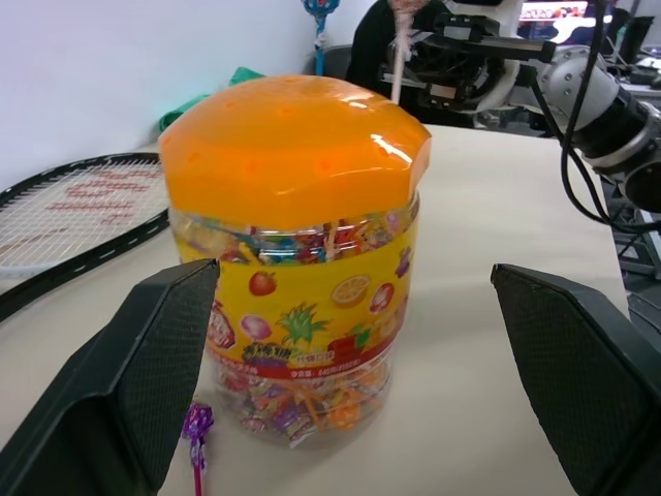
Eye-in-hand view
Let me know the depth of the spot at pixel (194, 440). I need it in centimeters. 25.6 centimeters
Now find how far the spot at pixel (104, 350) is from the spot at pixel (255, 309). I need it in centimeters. 13.3 centimeters
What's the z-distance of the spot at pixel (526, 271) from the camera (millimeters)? 91 millimeters
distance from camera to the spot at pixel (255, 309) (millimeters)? 194 millimeters
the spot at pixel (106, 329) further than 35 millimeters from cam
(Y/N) Y
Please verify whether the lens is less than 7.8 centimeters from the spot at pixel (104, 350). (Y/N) Y
